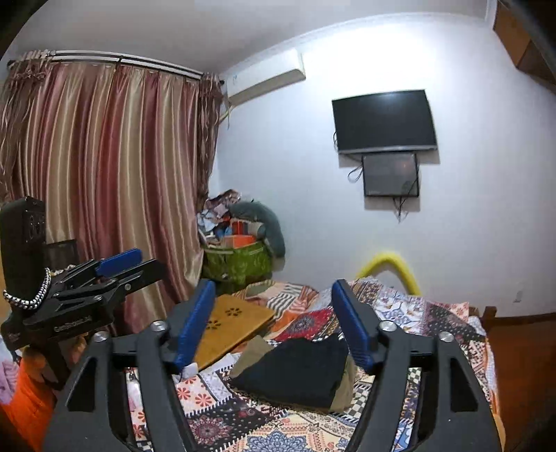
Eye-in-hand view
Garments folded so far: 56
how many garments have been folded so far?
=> 56 garments
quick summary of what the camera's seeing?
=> A gripper faces a bed with a patterned cover and some dark and tan clothing laid on it, with striped curtains to the left and a screen on the wall behind.
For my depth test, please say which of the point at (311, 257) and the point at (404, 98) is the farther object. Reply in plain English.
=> Seen from the camera, of the point at (311, 257) and the point at (404, 98) the further one is the point at (311, 257).
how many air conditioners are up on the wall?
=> just one
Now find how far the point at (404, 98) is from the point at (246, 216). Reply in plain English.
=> The distance from the point at (246, 216) to the point at (404, 98) is 1.60m.
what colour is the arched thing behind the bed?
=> It's yellow.
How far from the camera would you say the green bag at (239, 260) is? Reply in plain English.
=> Seen from the camera, the green bag at (239, 260) lies at a depth of 1.66m.
